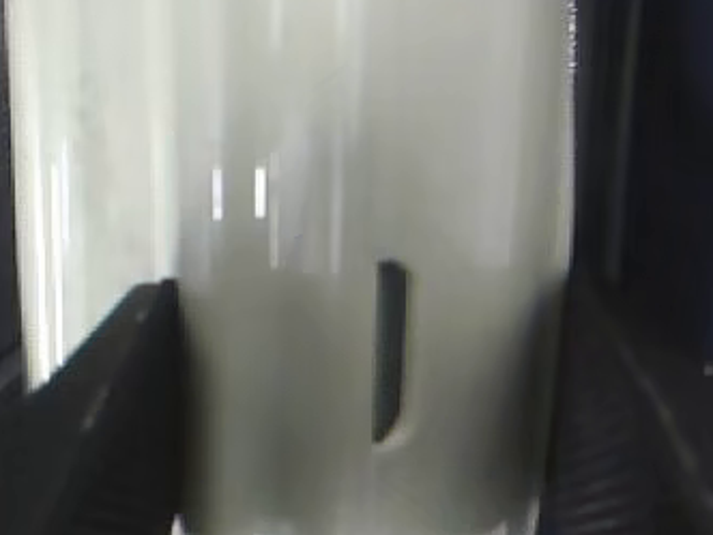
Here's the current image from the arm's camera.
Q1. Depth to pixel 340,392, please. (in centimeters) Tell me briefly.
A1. Estimated at 11.0 cm.

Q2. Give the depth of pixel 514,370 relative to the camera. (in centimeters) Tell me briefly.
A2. 10.9 cm or so.

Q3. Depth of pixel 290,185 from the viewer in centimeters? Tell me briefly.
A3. Somewhere near 10.6 cm.

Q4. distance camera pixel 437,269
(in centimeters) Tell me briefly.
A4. It's 10.4 cm away.

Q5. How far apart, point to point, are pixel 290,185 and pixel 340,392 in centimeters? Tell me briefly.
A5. Approximately 2.2 cm.

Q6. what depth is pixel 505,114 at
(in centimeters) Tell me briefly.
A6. Depth: 9.9 cm.

